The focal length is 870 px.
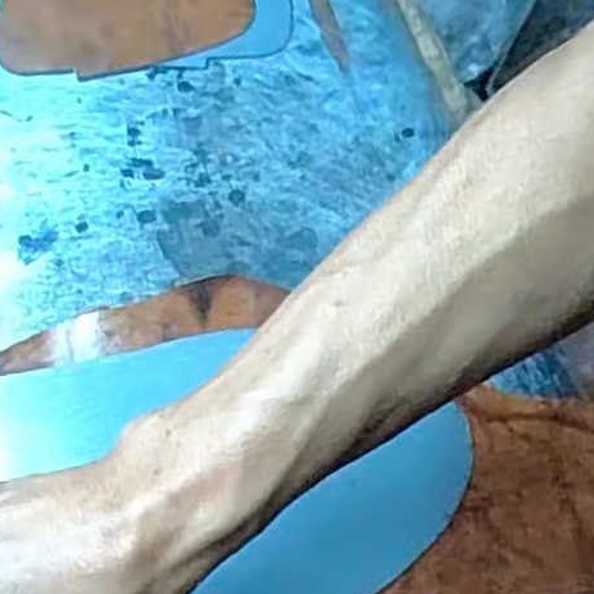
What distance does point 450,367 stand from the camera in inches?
11.08

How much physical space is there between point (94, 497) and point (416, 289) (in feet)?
0.392

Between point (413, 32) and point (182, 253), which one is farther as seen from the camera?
point (413, 32)

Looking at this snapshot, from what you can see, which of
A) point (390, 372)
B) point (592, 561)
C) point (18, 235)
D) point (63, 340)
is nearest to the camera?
point (390, 372)

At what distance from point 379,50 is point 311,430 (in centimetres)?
35.9

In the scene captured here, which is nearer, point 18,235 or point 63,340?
point 63,340

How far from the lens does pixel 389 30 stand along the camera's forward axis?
575 millimetres

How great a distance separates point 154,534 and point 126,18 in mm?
410

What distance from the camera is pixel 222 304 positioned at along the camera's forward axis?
1.449 feet

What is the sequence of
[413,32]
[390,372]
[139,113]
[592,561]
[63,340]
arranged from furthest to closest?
[413,32], [139,113], [63,340], [592,561], [390,372]

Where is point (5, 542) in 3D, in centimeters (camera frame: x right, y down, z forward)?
(-8.9, 7.5, 25.2)

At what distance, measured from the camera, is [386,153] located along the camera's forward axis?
0.518m

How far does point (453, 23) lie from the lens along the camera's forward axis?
69.52 inches

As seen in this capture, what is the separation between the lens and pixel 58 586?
245 mm

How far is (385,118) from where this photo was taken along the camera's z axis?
1.751ft

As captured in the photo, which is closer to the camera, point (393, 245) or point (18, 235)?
point (393, 245)

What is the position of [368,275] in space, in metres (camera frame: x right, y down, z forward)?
(0.022, -0.006, 0.283)

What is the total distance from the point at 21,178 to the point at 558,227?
1.051 feet

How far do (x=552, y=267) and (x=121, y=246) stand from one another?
25.2 centimetres

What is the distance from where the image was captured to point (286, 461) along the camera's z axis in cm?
26.4

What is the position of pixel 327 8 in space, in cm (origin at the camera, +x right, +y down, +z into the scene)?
(1.8, -18.5, 59.1)

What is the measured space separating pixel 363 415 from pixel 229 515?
5.2 centimetres

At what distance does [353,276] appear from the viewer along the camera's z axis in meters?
0.285
